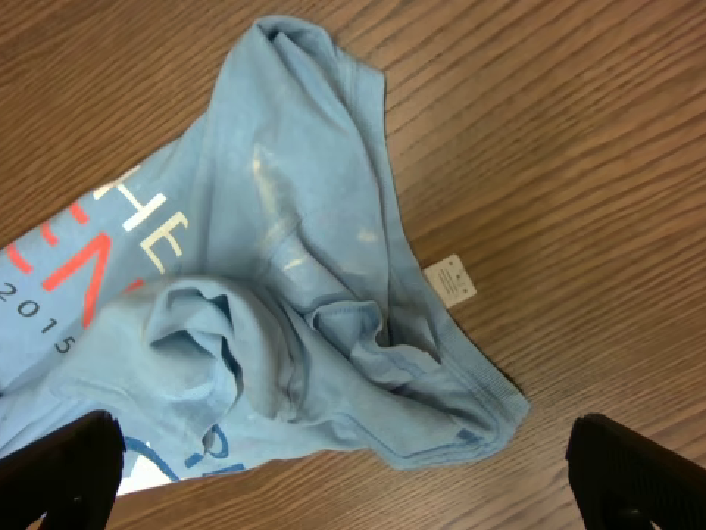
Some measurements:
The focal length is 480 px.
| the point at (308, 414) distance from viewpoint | 26.1 centimetres |
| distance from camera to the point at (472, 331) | 27.4 centimetres |
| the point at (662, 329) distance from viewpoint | 26.3 centimetres |
